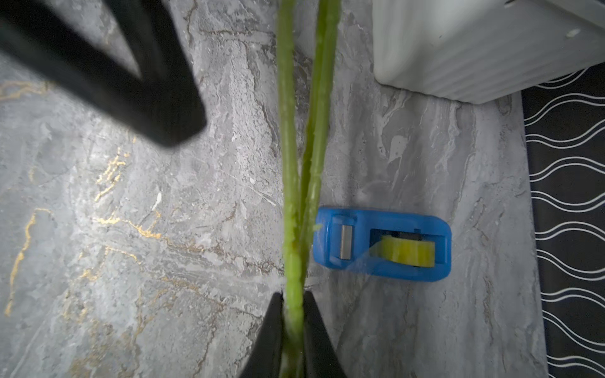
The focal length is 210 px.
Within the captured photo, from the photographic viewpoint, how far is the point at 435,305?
0.790 ft

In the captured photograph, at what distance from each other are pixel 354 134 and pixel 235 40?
14.5cm

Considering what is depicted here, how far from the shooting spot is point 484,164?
0.911ft

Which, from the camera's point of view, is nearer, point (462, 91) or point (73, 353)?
point (73, 353)

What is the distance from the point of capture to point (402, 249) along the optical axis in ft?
0.560

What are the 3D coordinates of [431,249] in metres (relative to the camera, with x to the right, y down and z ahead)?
(0.110, 0.048, 0.169)

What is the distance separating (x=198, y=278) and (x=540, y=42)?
0.319 m

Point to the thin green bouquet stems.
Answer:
(290, 163)

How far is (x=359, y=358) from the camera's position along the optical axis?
0.691 feet

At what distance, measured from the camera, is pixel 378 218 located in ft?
0.612

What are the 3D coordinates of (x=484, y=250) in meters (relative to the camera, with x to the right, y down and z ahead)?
(0.243, 0.077, 0.268)

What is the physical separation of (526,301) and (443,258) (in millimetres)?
224

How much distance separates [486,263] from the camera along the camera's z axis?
26.7 centimetres

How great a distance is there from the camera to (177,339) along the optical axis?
0.554 feet

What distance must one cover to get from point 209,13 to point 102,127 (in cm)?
12.9

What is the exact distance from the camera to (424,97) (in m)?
0.256

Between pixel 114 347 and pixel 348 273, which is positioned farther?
pixel 348 273

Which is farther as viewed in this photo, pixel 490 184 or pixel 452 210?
pixel 490 184
